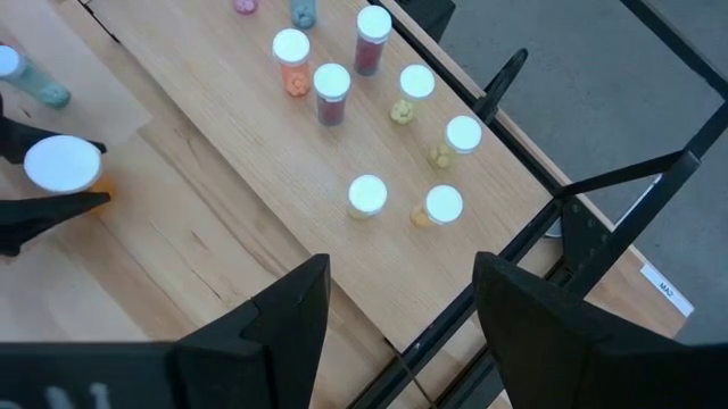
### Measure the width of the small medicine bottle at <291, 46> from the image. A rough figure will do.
approx. 2 centimeters

